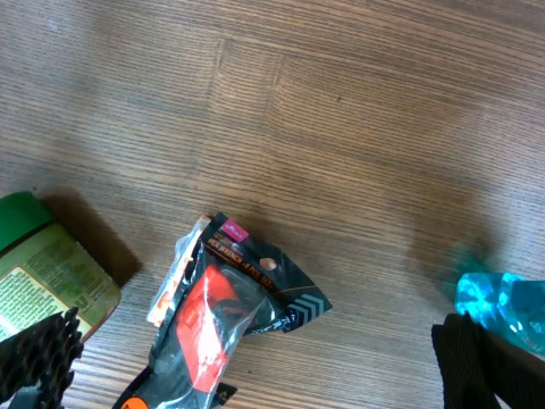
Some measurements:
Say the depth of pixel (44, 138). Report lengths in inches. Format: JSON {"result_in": 8.6}
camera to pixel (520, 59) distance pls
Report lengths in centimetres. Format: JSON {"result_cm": 23.8}
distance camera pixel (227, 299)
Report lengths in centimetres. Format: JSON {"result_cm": 20.3}
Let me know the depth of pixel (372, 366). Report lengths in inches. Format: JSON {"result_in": 10.8}
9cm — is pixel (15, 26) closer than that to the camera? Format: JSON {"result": false}
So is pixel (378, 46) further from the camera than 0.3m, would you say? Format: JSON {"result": false}
